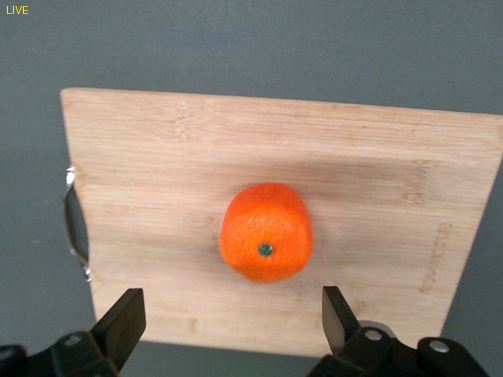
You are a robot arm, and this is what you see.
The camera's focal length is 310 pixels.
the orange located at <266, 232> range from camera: 19.7 centimeters
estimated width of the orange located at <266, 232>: 6.2 centimeters
